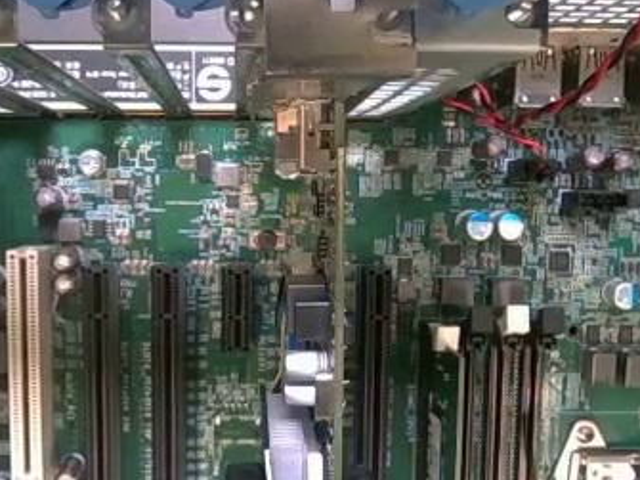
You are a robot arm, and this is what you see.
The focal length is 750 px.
Who is nearer to the camera, the surface at x=535, y=43 or the surface at x=119, y=456?
surface at x=535, y=43
How far away from the viewer does the surface at x=377, y=261 sit? I need it in centimetres.
23.0
Tell me which of the surface at x=253, y=56 and the surface at x=390, y=322 is more distant from the lens.
surface at x=390, y=322
How far does the motherboard @ x=532, y=234 lie from the point of view of this shot? I need it in centimetres.
23.5
I'd like to know the distance between the motherboard @ x=532, y=234 and the surface at x=390, y=322. I need it in centimetres.
5.1
What is the distance between the camera and the surface at x=448, y=333? I need it in centimetres.
21.3
Guess how far the surface at x=614, y=209 is from the lens. I need it in centimetres.
23.1
